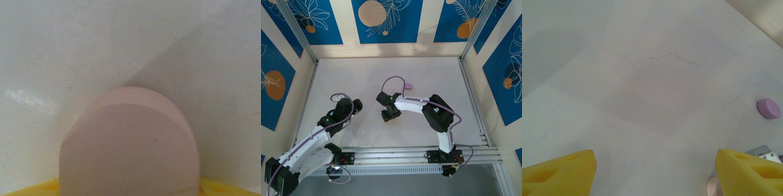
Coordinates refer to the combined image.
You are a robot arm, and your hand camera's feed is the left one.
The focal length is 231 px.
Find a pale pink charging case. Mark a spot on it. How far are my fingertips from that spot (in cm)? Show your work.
Where the fingertips would meet: at (134, 187), depth ≈ 9.4 cm
Pale pink charging case: at (129, 162), depth ≈ 6.5 cm
Ahead = object depth - fingertip depth = 6.5 - 9.4 = -2.9 cm
Right of the fingertips ≈ -0.2 cm
Down from the fingertips ≈ -1.7 cm
Straight-line distance = √(ahead² + right² + down²) = √((-2.9)² + (-0.2)² + (-1.7)²) = 3.4 cm
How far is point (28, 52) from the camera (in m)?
0.079
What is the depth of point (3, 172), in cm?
9.7
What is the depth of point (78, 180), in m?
0.067
